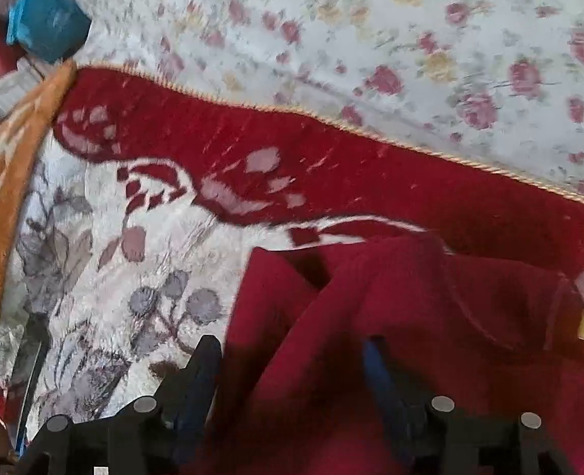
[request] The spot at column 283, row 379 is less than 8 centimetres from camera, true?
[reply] no
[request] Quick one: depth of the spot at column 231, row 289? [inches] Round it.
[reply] About 8 inches from the camera.
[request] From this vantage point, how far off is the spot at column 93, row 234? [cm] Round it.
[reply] Around 30 centimetres.
